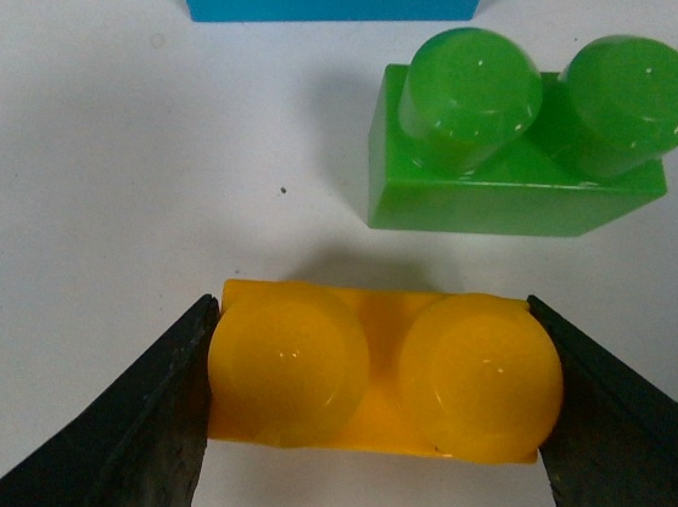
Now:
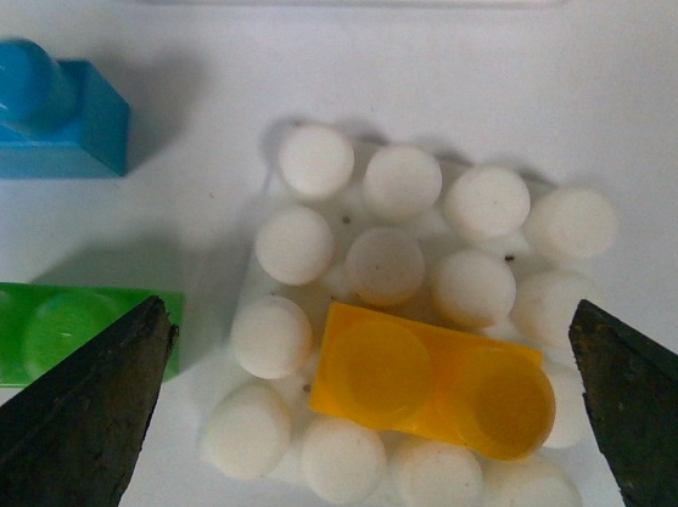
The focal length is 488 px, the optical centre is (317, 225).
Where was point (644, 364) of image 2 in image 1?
on the gripper
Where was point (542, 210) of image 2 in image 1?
out of view
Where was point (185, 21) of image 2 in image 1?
out of view
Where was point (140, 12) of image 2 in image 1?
out of view
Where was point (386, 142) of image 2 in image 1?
out of view
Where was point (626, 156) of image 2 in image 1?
out of view
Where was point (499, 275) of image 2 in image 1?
out of view
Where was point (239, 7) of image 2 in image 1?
out of view
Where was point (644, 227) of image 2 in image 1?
out of view
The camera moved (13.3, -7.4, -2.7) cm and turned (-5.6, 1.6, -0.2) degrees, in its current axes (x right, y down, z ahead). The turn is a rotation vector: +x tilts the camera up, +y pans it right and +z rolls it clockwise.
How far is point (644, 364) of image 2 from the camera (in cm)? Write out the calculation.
Same point in image 1: it moves with the camera, so can't triangulate
Depth ≈ 8.0 cm
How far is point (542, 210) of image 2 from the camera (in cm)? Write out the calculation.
Same point in image 1: out of view, so can't triangulate
Depth ≈ 17.9 cm
